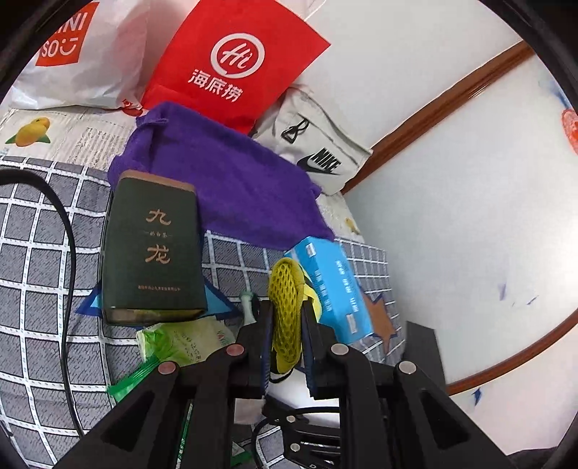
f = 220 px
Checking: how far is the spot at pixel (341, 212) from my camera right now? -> about 62.1 centimetres
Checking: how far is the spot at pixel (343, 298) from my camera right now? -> about 28.1 centimetres
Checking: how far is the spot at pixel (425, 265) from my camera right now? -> about 64.4 centimetres
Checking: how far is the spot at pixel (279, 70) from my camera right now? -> about 28.4 centimetres
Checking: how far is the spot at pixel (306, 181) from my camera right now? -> about 45.5 centimetres
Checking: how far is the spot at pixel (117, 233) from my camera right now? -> about 12.3 centimetres
